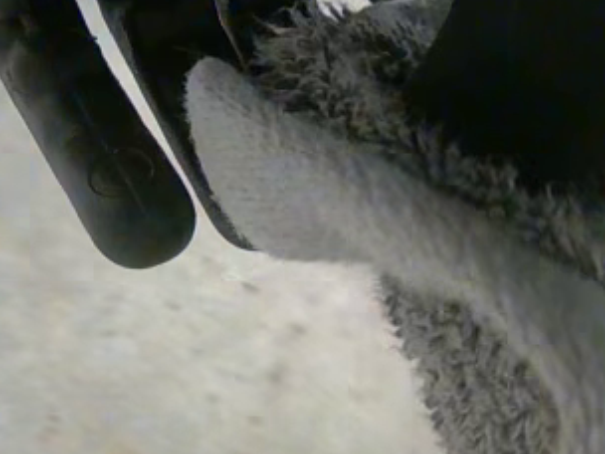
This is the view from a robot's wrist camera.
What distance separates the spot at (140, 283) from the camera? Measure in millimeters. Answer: The spot at (140, 283) sits 718 mm from the camera.
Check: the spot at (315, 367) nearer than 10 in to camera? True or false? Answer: False.
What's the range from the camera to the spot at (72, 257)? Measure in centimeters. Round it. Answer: Seen from the camera, the spot at (72, 257) lies at a depth of 76 cm.
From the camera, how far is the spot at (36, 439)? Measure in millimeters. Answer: The distance from the camera to the spot at (36, 439) is 669 mm.
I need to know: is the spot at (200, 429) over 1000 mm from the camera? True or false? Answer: False.
